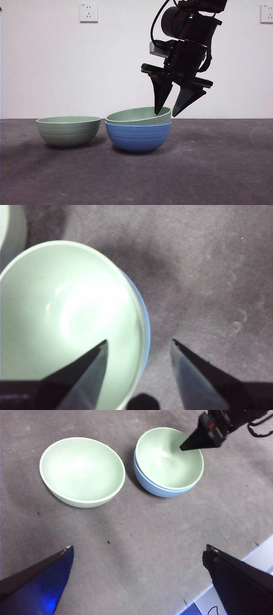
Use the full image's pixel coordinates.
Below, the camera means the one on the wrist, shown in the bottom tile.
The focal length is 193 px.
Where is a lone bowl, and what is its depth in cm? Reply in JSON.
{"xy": [81, 470], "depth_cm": 37.6}
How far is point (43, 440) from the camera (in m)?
0.398
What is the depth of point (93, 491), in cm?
36.7
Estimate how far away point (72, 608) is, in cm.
27.4
